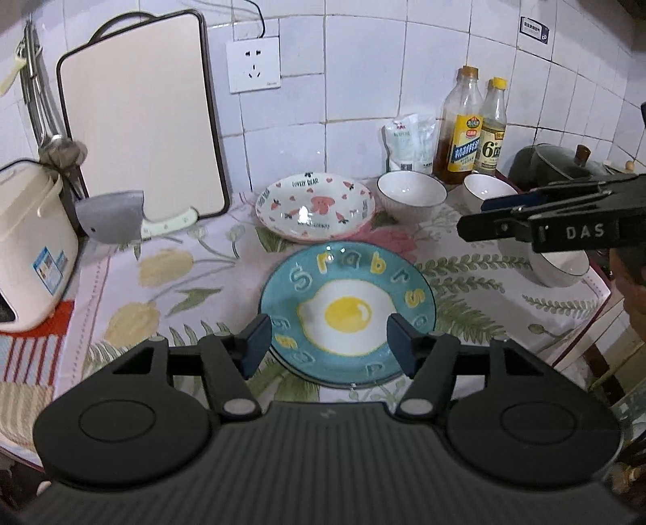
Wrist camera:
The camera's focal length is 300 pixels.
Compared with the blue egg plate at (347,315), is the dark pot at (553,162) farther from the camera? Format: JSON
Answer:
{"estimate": true}
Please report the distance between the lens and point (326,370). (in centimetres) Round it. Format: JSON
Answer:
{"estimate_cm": 28}
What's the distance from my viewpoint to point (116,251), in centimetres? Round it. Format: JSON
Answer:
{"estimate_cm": 44}
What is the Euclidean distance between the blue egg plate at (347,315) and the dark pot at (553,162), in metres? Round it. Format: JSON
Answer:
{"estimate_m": 0.59}
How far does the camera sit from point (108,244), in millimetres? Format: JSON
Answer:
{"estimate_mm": 458}
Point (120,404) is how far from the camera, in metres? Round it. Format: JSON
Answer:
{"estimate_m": 0.05}
